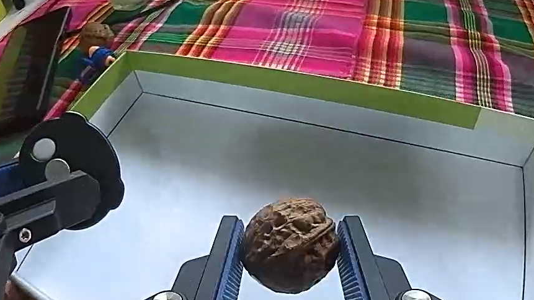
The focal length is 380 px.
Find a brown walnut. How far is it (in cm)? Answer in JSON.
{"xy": [289, 253], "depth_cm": 10.4}
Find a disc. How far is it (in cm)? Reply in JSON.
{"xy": [93, 150], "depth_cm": 14.0}
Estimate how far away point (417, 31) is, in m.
0.27
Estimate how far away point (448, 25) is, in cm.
27.2
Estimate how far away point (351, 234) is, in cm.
10.6
